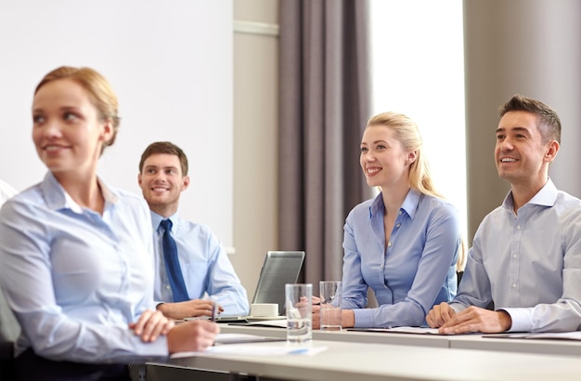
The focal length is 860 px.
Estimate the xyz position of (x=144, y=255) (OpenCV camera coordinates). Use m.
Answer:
(-0.33, 0.15, 1.94)

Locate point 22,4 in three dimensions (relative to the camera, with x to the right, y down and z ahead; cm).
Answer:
(-139, -97, 445)

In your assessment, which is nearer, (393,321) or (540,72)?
(393,321)

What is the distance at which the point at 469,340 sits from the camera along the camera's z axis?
6.94 ft

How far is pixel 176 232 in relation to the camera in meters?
3.54

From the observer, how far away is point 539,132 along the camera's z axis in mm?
2861

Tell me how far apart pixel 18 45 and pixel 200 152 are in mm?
1238

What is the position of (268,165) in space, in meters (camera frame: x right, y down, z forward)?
(-0.14, -0.16, 5.68)

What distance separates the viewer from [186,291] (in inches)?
133

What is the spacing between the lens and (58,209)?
1.81 m

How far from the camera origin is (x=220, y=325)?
103 inches

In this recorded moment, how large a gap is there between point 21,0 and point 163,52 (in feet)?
2.86

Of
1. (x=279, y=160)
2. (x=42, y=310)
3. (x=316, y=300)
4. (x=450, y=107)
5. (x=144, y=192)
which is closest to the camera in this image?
(x=42, y=310)

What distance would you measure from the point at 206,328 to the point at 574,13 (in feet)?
9.12

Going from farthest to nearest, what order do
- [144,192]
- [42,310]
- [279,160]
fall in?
[279,160] → [144,192] → [42,310]

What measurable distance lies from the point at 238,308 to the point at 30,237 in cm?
175

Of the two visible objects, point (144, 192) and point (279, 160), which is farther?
point (279, 160)

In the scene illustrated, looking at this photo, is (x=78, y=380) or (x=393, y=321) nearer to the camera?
(x=78, y=380)

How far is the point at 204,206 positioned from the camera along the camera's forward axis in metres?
5.11

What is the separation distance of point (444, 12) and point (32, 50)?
2255 mm

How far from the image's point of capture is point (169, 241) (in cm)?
344

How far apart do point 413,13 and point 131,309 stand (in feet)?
11.7

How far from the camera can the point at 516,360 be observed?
167 cm
